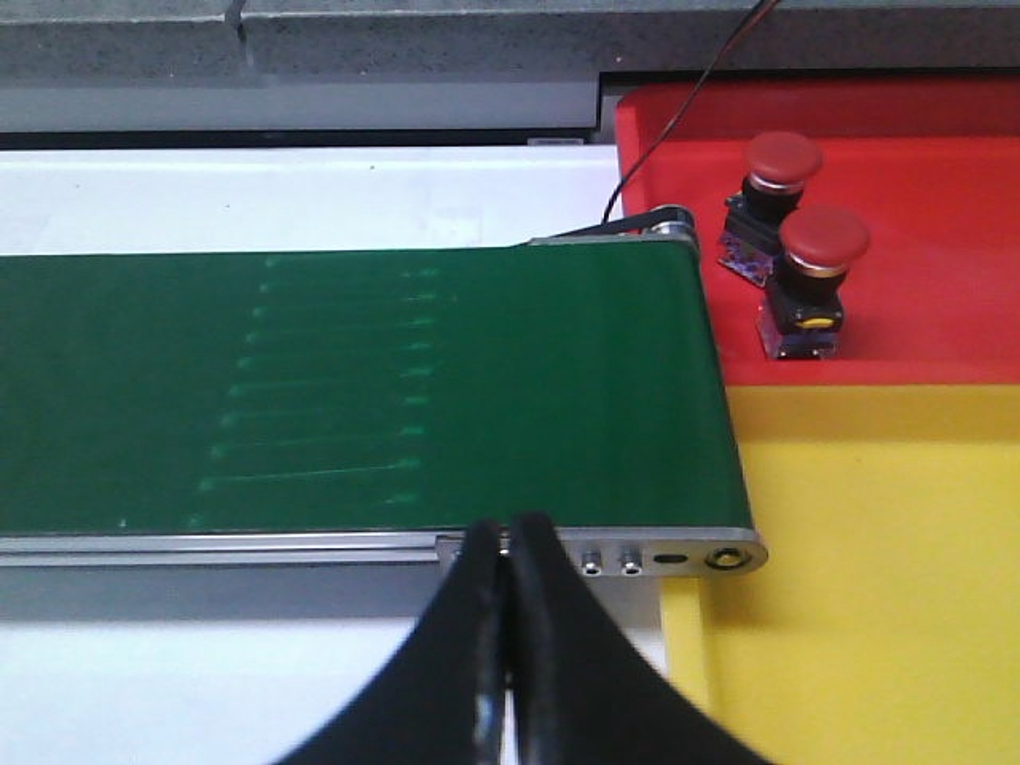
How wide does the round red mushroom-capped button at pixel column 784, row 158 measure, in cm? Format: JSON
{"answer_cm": 3.6}
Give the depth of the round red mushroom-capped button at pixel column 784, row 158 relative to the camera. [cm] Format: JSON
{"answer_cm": 39.2}
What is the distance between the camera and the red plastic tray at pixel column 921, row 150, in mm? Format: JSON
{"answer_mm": 514}
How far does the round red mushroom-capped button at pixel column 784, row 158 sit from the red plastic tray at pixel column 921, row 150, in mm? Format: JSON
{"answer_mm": 184}
